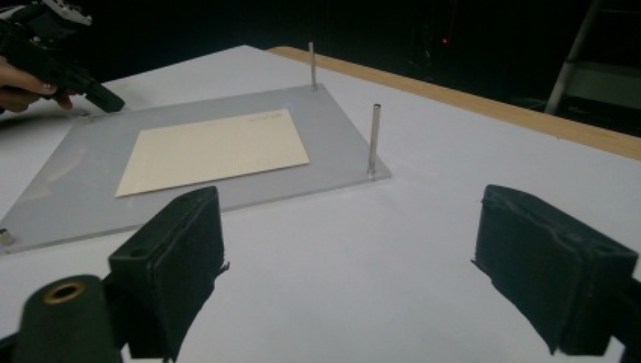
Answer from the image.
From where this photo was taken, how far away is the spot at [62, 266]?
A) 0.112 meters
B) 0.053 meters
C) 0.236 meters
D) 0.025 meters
C
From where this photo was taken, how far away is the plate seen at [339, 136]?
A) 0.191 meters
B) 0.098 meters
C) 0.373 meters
C
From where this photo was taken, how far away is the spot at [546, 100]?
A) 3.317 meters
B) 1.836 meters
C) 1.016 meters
B
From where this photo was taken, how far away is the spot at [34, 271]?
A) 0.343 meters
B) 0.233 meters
B
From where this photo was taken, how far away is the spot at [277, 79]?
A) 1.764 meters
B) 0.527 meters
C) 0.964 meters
B
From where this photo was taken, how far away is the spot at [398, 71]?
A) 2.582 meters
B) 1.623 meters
B
